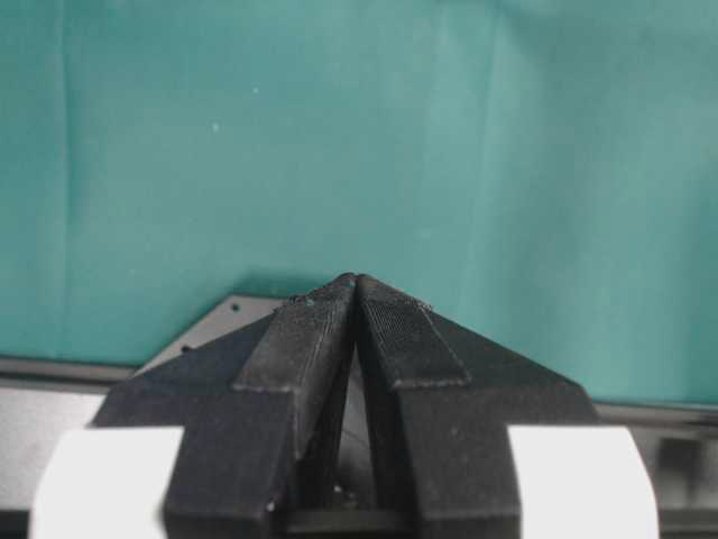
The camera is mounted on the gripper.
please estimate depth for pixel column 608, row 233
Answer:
44.1cm
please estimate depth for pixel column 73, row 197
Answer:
41.8cm
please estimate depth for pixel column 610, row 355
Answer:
45.7cm
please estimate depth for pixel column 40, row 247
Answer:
42.3cm
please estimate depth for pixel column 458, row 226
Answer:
43.5cm
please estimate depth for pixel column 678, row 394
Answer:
46.4cm
